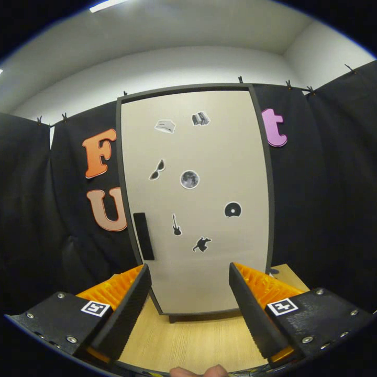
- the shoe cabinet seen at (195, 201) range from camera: 35.6 centimeters
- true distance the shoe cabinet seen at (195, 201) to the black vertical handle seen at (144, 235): 14.7 centimeters
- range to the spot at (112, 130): 94.9 centimeters
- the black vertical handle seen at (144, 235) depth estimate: 36.4 centimeters
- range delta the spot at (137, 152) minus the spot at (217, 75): -55.1 centimeters
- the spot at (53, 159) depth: 96.6 centimeters
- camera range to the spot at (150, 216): 36.4 centimeters
